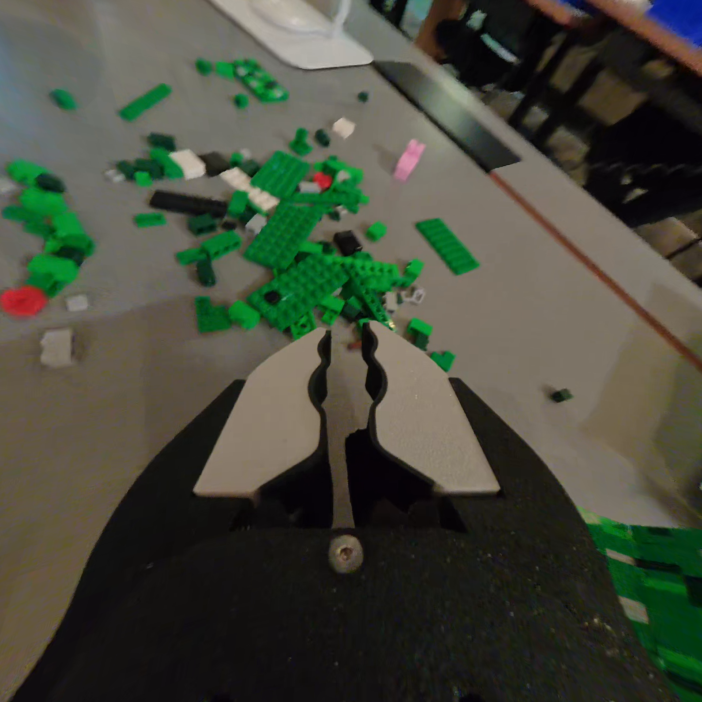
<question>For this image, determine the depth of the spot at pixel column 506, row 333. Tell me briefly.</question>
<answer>About 25.0 cm.</answer>
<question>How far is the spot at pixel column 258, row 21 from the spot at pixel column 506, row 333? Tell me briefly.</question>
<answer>Close to 49.9 cm.</answer>
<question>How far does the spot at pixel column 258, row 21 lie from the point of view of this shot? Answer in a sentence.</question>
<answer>The depth is 38.0 cm.</answer>
